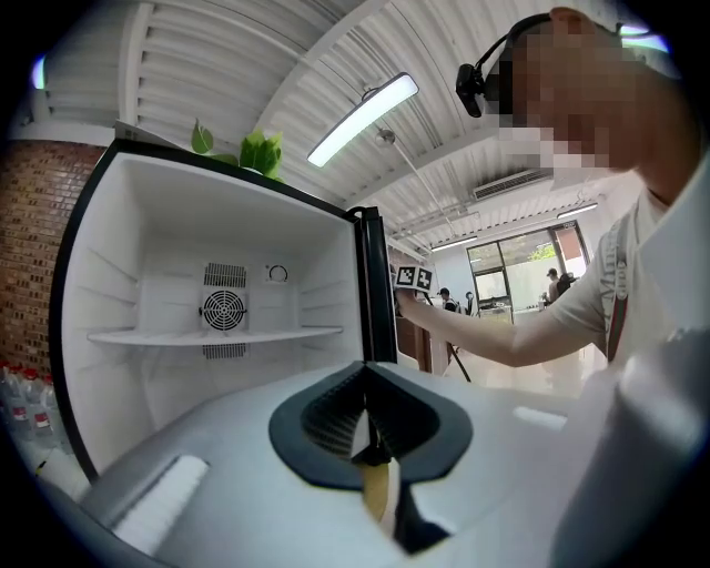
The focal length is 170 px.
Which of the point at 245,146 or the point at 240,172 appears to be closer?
the point at 240,172

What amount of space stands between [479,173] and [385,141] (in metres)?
1.849

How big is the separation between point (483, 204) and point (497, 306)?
2643 millimetres

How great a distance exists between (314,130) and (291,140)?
0.969ft

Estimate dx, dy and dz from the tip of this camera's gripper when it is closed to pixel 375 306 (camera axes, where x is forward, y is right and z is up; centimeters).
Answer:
(16.5, 2.0, 1.1)

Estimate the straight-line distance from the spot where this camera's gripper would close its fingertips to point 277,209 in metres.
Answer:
0.240

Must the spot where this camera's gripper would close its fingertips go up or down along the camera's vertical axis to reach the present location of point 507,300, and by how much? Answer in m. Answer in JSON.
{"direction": "down", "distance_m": 0.421}

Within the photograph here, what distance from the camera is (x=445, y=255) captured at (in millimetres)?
4206

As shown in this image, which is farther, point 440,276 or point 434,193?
point 440,276

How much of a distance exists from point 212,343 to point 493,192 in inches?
131.40

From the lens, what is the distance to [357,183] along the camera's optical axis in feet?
7.727

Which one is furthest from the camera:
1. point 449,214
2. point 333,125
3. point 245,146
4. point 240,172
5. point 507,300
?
point 507,300

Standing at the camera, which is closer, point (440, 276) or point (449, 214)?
point (449, 214)

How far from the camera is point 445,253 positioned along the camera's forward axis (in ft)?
13.776

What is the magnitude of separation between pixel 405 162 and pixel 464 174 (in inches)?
39.57

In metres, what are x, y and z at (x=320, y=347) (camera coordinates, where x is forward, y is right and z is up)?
(0.334, -0.081, -0.140)

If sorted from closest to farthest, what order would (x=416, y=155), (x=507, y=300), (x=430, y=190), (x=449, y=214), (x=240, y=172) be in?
(x=240, y=172), (x=416, y=155), (x=430, y=190), (x=449, y=214), (x=507, y=300)

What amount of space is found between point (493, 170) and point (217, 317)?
11.177 feet

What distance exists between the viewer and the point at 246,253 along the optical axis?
33.9 cm

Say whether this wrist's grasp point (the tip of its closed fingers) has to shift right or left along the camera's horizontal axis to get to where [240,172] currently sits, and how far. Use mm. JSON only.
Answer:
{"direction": "left", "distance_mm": 162}

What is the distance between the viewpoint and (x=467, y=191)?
2481mm

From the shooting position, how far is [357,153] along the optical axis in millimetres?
1810

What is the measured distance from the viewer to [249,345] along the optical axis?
1.026 ft

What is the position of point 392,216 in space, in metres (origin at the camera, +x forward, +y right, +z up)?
(3.283, 0.682, 1.314)

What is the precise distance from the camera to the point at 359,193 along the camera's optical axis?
99.00 inches

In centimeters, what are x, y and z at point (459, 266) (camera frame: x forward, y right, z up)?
(395.9, 260.6, 36.6)

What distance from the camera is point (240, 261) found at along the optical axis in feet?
1.078
